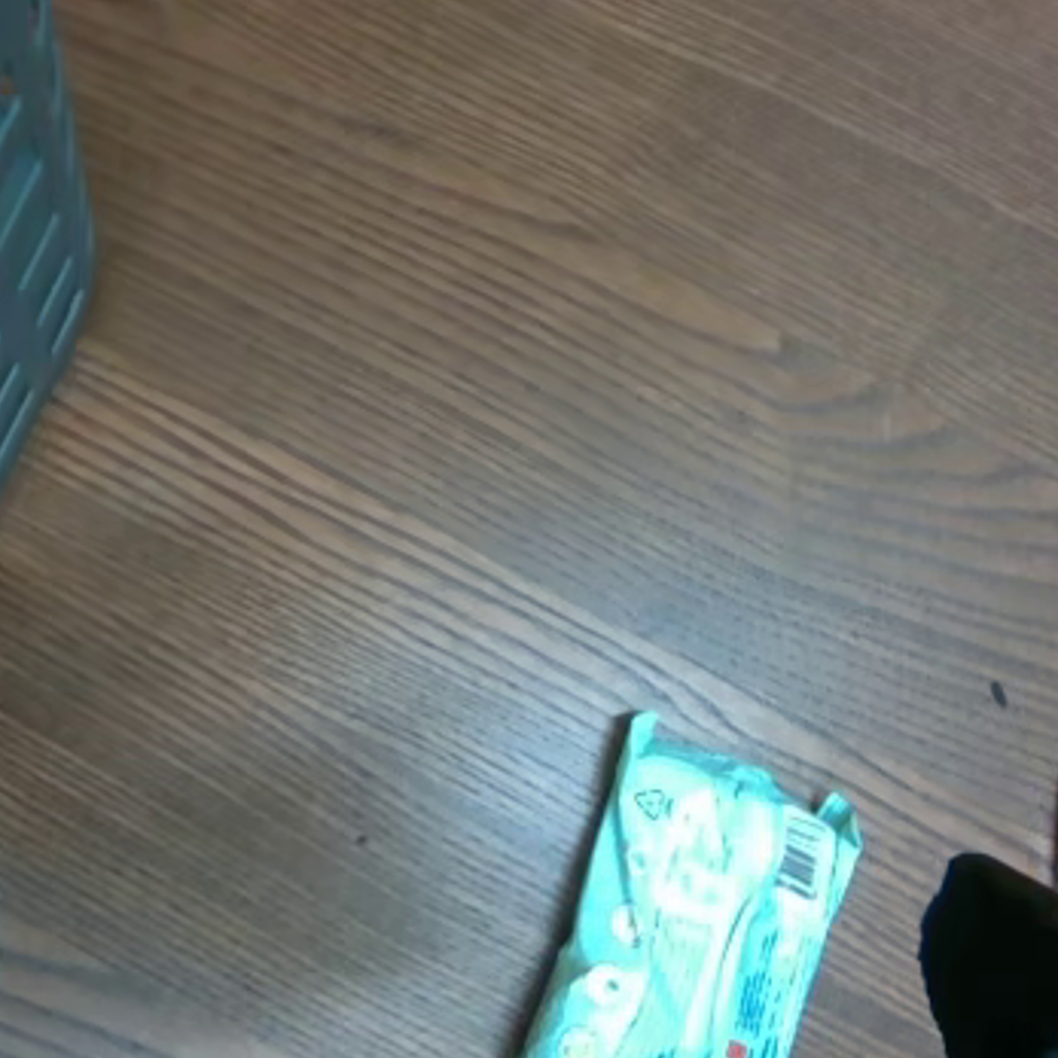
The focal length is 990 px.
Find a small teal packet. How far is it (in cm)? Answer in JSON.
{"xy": [718, 879], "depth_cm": 29.2}
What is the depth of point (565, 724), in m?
0.320
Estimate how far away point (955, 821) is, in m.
0.328
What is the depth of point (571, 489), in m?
0.334
